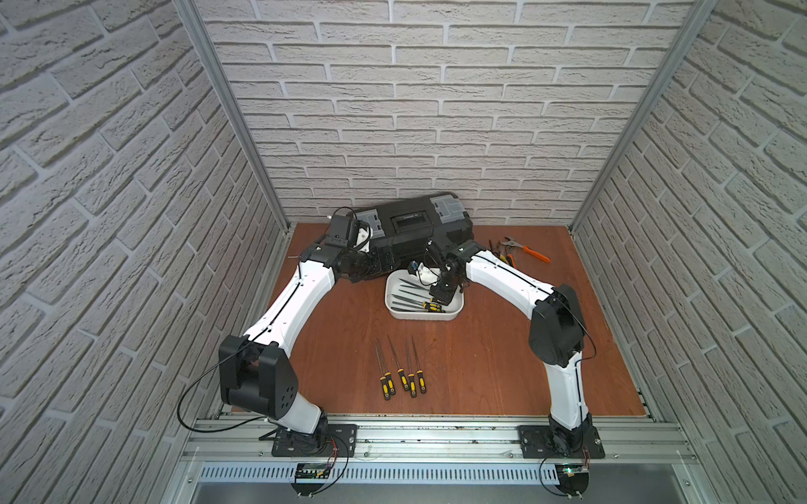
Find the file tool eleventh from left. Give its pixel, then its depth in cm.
(430, 308), 97.0 cm
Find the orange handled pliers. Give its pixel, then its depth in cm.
(509, 243), 116.6 cm
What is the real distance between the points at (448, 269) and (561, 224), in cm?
80.4
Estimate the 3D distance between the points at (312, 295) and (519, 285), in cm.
38.4
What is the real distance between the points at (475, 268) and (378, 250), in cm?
24.2
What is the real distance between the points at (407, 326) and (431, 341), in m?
0.09
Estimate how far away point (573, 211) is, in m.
1.22
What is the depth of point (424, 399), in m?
0.82
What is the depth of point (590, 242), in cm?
117.6
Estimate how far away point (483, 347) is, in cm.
91.6
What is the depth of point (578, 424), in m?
0.64
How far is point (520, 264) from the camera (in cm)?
112.4
